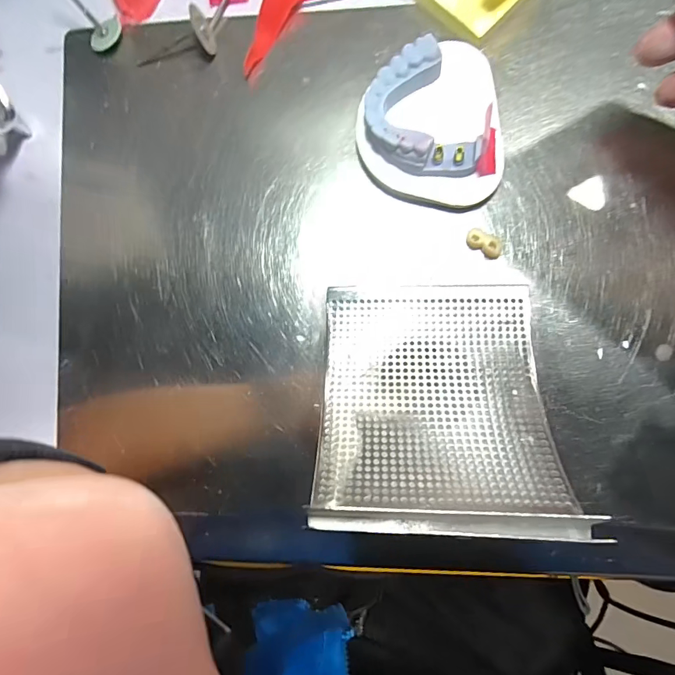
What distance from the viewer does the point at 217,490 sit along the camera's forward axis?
212 millimetres

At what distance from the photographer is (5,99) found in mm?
218

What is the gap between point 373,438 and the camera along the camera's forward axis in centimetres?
17.5

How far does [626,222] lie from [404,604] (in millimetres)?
358

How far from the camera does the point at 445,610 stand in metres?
0.37

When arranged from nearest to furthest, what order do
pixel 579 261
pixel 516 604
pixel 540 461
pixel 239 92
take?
pixel 540 461, pixel 579 261, pixel 239 92, pixel 516 604

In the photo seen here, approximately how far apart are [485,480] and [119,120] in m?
0.26

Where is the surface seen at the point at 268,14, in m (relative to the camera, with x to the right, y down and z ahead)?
(-0.037, -0.172, 0.219)

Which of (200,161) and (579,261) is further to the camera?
(200,161)

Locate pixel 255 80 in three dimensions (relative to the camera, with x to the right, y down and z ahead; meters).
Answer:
(-0.044, -0.137, 0.219)

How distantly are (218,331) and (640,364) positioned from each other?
0.21 m

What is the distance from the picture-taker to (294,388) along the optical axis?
210mm

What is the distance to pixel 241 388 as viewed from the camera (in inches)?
8.42

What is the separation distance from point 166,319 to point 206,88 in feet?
0.41

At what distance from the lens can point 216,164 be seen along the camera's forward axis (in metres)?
0.22

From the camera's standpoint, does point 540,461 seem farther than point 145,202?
No

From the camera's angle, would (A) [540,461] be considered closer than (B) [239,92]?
Yes

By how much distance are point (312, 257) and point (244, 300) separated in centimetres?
4.3

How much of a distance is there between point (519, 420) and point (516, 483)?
0.101 ft

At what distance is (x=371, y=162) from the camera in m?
0.20

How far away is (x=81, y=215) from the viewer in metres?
0.23

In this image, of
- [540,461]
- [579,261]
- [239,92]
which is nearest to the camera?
[540,461]

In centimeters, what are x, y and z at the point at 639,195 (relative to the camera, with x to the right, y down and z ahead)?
(14.8, -6.9, 19.9)
